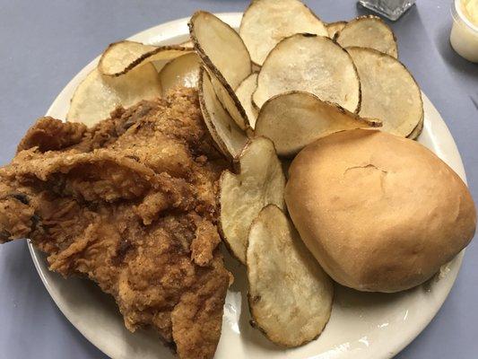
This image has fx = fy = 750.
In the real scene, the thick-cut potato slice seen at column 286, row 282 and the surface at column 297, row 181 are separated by 5.2 cm, point to point.
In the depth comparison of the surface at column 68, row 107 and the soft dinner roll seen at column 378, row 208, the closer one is the soft dinner roll seen at column 378, row 208.
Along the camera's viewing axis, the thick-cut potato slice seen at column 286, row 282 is 36.9 cm out.
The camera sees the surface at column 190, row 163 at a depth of 38.8 cm.
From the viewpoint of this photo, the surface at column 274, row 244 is 37.0 cm away.
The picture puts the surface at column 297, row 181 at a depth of 38.3 cm.
